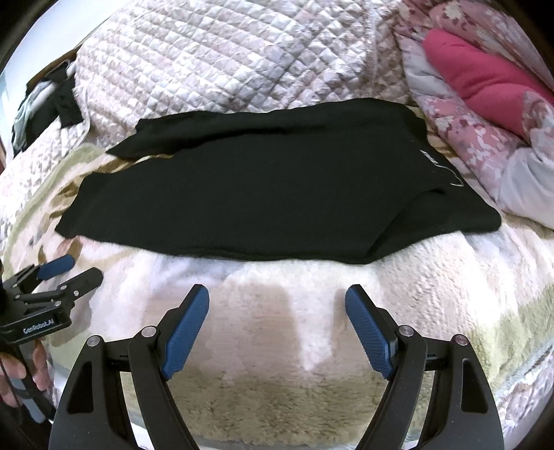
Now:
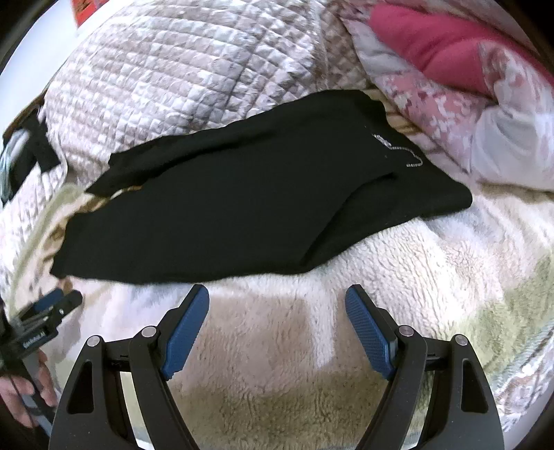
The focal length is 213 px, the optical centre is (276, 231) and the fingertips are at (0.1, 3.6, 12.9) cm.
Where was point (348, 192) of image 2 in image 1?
[408, 196]
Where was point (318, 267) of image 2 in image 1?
[375, 261]
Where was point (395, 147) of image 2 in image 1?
[440, 165]
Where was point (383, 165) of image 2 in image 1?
[433, 179]
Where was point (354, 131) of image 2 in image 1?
[404, 142]
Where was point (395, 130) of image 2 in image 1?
[435, 149]
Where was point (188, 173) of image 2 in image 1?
[231, 149]
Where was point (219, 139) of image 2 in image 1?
[264, 123]
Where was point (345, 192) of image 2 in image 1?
[406, 195]
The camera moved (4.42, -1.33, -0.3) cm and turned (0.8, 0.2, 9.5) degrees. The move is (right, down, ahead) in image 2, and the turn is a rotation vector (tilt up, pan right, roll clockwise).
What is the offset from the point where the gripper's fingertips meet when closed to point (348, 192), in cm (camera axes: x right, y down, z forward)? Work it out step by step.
Same point in image 1: (408, 196)
Lens distortion: too large to triangulate
Estimated depth ≈ 14.1 cm
Right of the camera ≈ 5.0 cm
Down from the camera ≈ -2.7 cm
Offset = (right, down, depth) - fingertips = (5.0, -2.7, 14.1) - (0.1, 3.6, 12.9) = (4.9, -6.3, 1.2) cm
Would closing now pinch that exact spot? no
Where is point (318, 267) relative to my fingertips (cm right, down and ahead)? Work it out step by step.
Same point in image 1: (375, 261)
Lens distortion: too large to triangulate
Estimated depth ≈ 13.9 cm
Right of the camera = (x - centre x) × depth / focal length = (318 - 276) × 13.9 / 213 = 2.7 cm
Down from the camera = (y - centre y) × depth / focal length = (267 - 231) × 13.9 / 213 = 2.3 cm
Offset = (right, down, depth) - fingertips = (2.7, 2.3, 13.9) - (0.1, 3.6, 12.9) = (2.6, -1.3, 1.0) cm
Would closing now pinch that exact spot? maybe
